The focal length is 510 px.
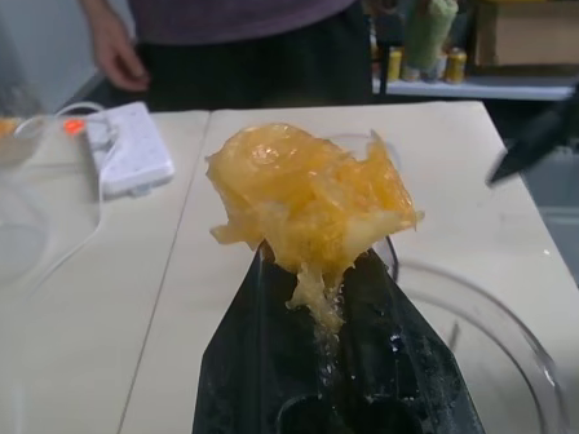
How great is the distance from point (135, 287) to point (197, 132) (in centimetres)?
28.6

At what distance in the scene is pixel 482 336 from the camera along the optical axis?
0.415 m

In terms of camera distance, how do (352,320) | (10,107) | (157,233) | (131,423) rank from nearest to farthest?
(352,320) → (131,423) → (157,233) → (10,107)

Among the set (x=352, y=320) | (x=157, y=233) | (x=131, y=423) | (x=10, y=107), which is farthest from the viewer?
(x=10, y=107)

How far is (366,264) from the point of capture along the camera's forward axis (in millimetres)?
79

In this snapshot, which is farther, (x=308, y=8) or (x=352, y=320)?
(x=308, y=8)

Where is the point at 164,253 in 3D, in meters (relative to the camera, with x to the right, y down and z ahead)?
(-0.125, 0.036, 0.506)

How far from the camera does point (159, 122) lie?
2.350ft

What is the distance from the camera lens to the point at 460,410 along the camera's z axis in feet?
0.209

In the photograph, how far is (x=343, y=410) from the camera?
65 mm

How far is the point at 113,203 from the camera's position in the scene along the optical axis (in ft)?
1.861

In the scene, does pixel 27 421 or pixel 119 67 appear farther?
pixel 119 67

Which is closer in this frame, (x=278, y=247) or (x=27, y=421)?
(x=278, y=247)

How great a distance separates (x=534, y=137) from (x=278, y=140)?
271mm

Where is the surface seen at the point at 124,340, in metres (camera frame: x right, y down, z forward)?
(-0.141, 0.105, 0.431)

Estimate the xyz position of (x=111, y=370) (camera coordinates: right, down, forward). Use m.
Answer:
(-0.144, 0.124, 0.409)

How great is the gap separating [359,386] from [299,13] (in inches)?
29.40

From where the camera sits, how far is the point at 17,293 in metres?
0.470

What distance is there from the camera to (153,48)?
778mm

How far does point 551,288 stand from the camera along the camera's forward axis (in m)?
0.454

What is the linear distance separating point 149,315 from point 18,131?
0.374 m

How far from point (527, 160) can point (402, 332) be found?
0.967ft
